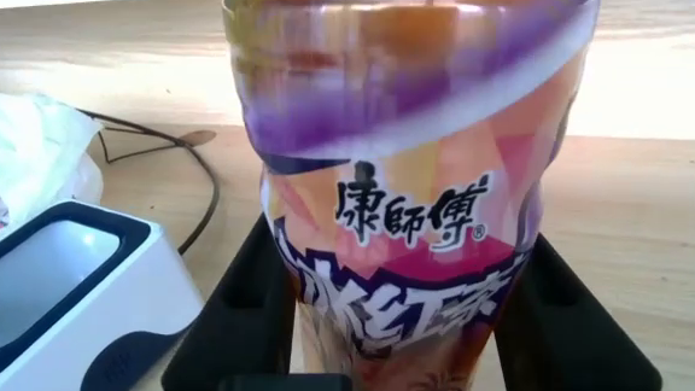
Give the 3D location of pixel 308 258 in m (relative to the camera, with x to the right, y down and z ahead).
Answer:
(-0.008, 0.013, 0.078)

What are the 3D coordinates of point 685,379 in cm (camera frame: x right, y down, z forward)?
(15.4, 8.4, 17.3)

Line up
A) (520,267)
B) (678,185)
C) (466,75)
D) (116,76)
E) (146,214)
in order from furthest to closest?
(116,76) → (146,214) → (678,185) → (520,267) → (466,75)

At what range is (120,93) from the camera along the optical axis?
528 mm

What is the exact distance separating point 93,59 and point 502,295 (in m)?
0.583

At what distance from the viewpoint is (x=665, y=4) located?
0.296 meters

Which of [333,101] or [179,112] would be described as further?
[179,112]

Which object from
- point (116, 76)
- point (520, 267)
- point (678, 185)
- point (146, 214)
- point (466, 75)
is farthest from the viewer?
point (116, 76)

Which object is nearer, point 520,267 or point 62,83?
point 520,267

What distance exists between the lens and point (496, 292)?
0.081 m

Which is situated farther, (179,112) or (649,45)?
(179,112)

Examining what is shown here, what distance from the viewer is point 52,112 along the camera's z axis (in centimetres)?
33.8

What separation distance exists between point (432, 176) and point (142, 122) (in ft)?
1.859

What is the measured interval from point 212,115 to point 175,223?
21.1 cm

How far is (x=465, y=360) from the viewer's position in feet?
0.302

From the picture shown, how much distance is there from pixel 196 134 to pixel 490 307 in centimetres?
46.7

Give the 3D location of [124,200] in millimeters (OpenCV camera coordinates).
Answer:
(-208, 5, 377)

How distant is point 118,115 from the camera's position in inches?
21.57

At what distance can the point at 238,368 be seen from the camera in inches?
2.76

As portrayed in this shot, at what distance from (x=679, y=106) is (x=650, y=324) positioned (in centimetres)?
23.3

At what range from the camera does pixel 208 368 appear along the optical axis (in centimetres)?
7.0

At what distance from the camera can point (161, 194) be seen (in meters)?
0.375

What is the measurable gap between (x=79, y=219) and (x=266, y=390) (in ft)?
0.701
